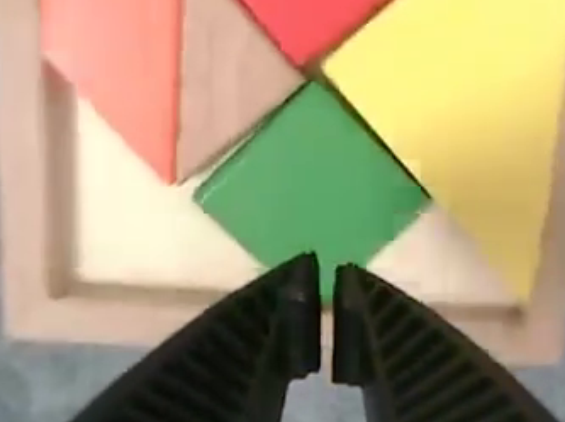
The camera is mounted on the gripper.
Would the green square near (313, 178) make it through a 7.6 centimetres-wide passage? yes
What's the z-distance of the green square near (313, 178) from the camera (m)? 0.154 metres
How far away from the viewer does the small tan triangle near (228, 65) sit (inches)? 5.8 inches
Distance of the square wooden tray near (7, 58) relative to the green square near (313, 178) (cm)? 6.2 centimetres
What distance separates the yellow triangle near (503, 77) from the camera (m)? 0.152 metres
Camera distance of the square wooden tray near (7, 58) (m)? 0.146 metres
